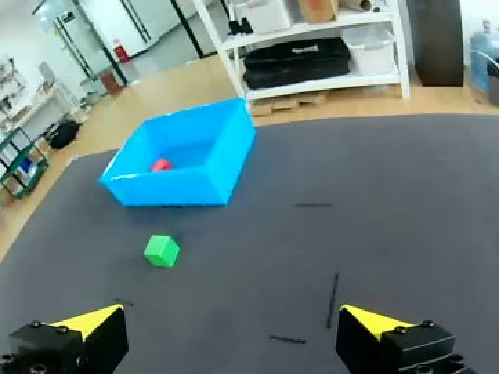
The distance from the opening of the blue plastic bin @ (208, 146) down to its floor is 7 centimetres.
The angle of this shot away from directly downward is 50 degrees.
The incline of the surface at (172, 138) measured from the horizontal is 83 degrees.
